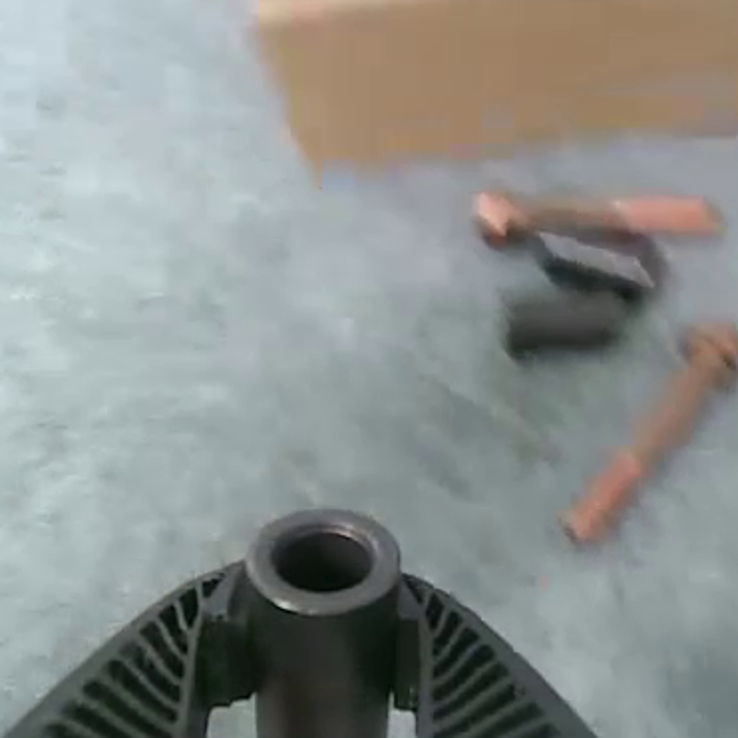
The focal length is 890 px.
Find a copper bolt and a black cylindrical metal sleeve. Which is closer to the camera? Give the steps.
Copper bolt: at (715, 347), depth ≈ 25.5 cm
Black cylindrical metal sleeve: at (325, 575), depth ≈ 12.3 cm
Depths: 12.3 < 25.5
Closer to the camera: black cylindrical metal sleeve
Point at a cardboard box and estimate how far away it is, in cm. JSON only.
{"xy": [396, 62], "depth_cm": 29.5}
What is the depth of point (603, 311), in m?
0.266
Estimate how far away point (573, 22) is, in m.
0.279
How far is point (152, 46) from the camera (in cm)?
40.4
